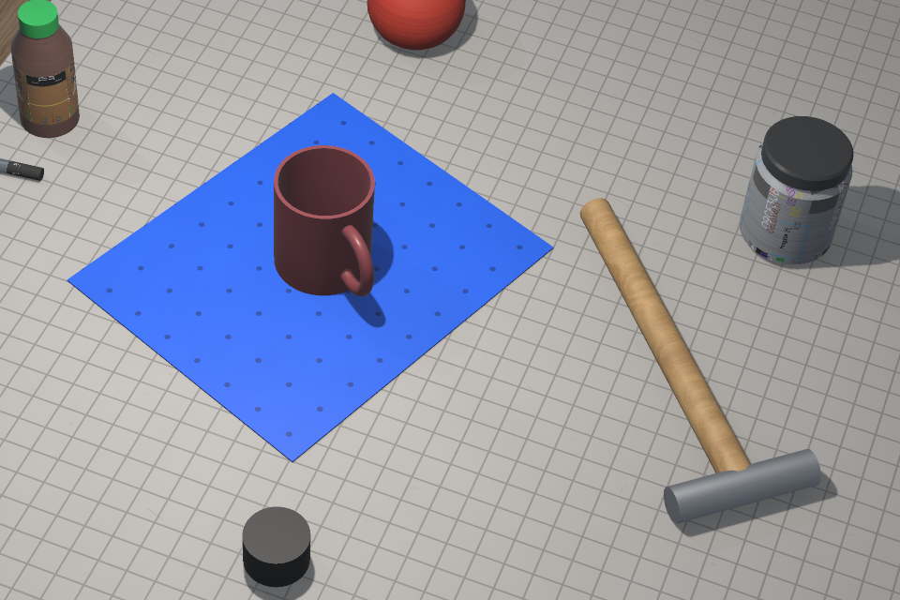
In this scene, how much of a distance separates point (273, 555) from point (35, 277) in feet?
1.065

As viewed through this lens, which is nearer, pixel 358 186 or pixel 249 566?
pixel 249 566

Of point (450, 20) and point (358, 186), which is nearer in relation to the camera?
point (358, 186)

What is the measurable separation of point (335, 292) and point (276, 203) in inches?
3.44

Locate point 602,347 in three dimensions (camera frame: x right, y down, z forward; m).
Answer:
(0.114, 0.035, 1.566)

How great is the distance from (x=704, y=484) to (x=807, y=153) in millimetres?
280

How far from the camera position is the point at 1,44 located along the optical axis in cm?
267.0

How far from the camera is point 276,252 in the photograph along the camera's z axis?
1.578 m

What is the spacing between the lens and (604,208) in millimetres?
1622

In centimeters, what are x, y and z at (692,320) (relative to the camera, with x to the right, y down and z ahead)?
(18.4, 1.5, 158.8)

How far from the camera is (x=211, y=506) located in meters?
1.451

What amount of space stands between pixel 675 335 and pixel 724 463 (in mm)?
117

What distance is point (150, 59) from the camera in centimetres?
173.3

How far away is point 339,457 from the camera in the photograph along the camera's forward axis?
148.5cm

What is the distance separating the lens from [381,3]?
1715 millimetres

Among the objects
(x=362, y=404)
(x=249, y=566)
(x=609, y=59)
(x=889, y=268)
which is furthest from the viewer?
(x=609, y=59)

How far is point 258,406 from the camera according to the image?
1.508 meters
